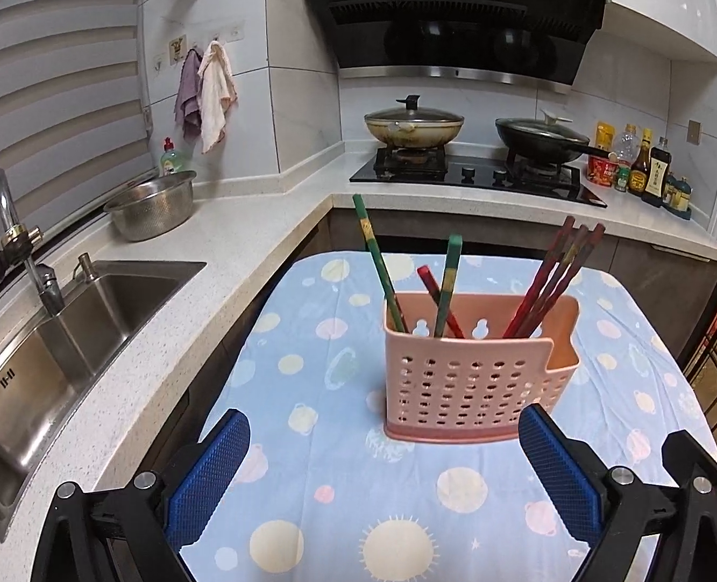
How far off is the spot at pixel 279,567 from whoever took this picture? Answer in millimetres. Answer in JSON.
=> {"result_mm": 207}
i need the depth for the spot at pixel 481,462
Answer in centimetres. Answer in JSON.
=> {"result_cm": 28.3}
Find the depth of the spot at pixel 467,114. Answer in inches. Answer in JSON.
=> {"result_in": 43.9}
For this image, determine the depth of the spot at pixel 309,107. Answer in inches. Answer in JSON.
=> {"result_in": 37.2}
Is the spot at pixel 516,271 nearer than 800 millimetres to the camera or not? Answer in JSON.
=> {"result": true}
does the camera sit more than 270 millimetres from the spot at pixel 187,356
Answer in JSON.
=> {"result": true}
